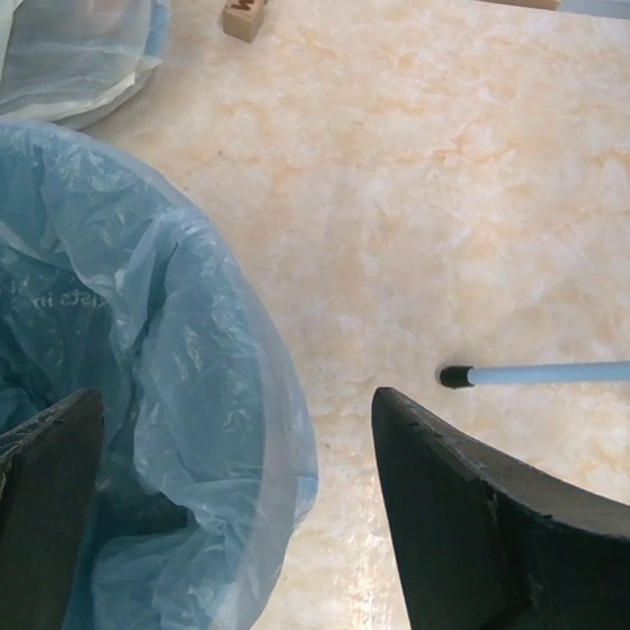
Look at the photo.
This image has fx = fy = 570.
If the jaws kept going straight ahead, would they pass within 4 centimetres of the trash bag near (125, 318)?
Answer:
nope
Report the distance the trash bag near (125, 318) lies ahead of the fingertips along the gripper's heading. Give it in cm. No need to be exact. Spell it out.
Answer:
eight centimetres
